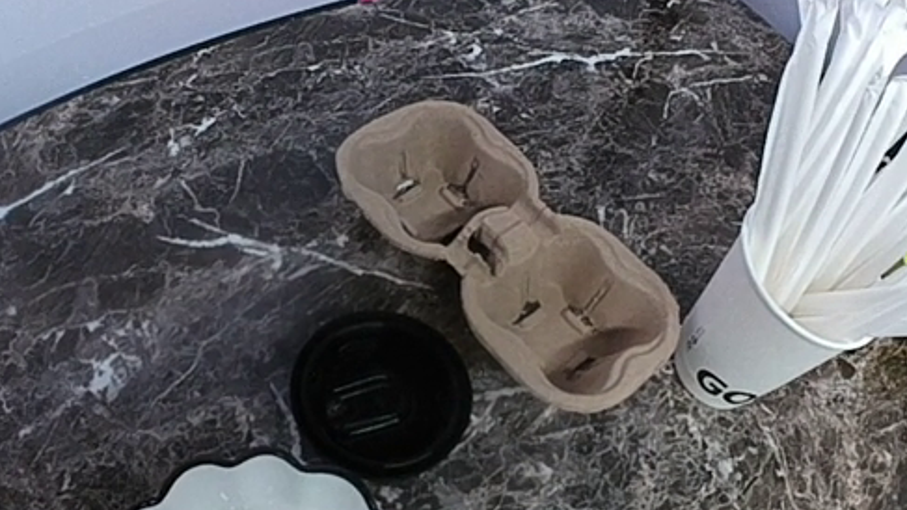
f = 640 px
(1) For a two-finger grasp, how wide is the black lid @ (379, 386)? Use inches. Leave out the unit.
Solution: 3.5
